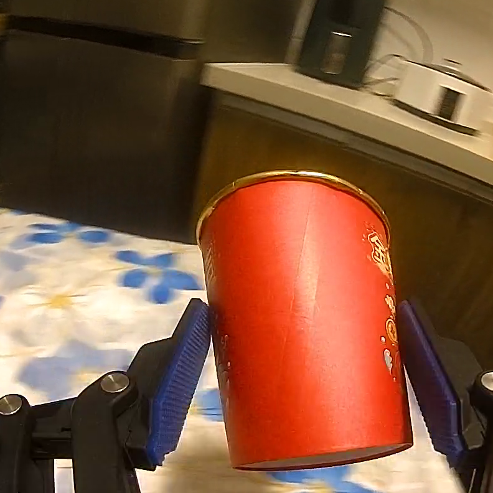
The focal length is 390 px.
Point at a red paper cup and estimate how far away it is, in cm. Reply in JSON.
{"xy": [306, 336], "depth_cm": 9.1}
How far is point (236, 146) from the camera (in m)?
0.863
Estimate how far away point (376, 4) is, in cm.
98.4
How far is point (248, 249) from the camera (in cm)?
10.7
